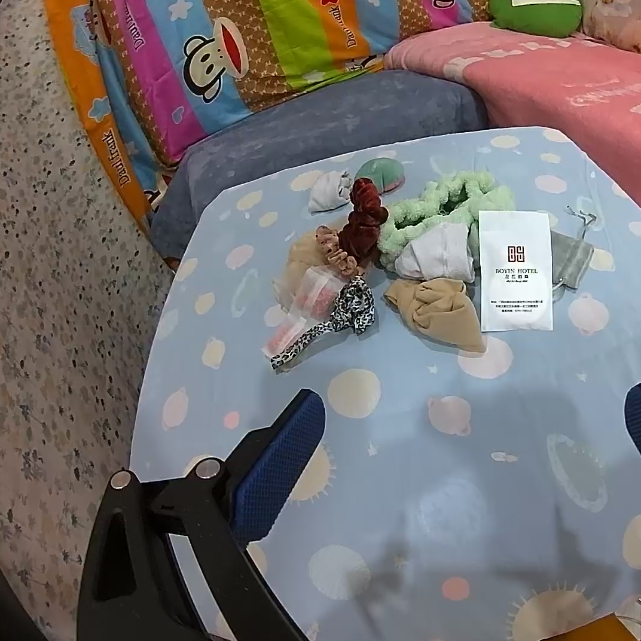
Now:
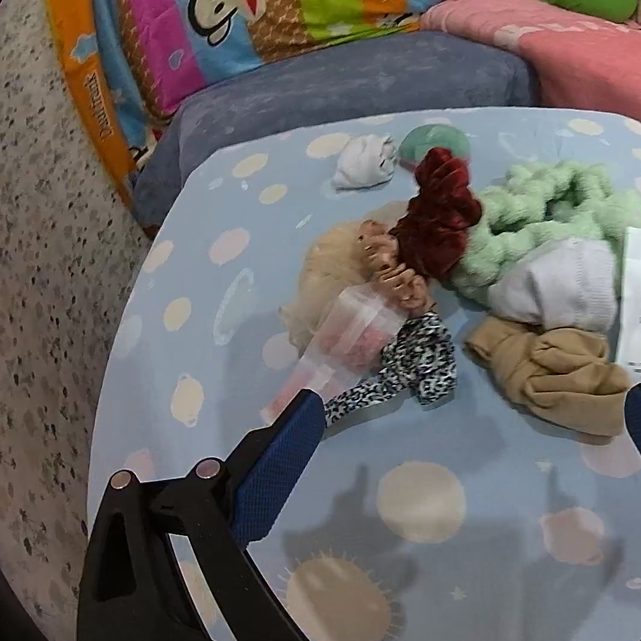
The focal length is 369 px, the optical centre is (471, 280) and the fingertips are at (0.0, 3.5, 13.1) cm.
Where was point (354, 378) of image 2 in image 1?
[317, 321]
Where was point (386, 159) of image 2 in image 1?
[344, 188]
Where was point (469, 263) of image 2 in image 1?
[382, 246]
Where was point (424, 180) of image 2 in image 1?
[354, 199]
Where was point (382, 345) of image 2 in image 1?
[332, 298]
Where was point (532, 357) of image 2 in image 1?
[416, 296]
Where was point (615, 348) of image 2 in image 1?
[479, 291]
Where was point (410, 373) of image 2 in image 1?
[347, 313]
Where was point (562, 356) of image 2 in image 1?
[432, 293]
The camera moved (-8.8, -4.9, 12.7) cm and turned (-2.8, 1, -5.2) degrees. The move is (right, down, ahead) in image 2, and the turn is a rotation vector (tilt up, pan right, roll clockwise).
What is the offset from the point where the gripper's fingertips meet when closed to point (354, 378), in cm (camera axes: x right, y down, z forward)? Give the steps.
Same point in image 1: (317, 321)
Lens distortion: small
Without the rotation = (317, 321) rotated by (2.8, -1, 5.2) degrees = (308, 289)
Shift in y = 289 - 378 = -89 px
Pixels from centre = 289 - 280 = 9 px
Depth = (focal length * move down - pixels from centre * move ahead) / shift = (369 * (-4.9) - 9 * 12.7) / (-89) = (-1808.1 - 114.3) / (-89) = -1922.4 / (-89) = 21.6 cm
Right of the camera: about -7.3 cm
Down from the camera: about 6.1 cm
From the fingertips = (right, down, depth) - fingertips = (-7.3, 6.1, 21.6) - (0.0, 3.5, 13.1) = (-7.3, 2.6, 8.5) cm
Is that point where the fingertips would close? no
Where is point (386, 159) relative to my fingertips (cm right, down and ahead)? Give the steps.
Same point in image 1: (344, 188)
Lens distortion: too large to triangulate
Estimated depth: about 33.7 cm
Right of the camera: about -8.2 cm
Down from the camera: about -11.7 cm
From the fingertips = (right, down, depth) - fingertips = (-8.2, -11.7, 33.7) - (0.0, 3.5, 13.1) = (-8.2, -15.2, 20.6) cm
Is that point where the fingertips would close? no
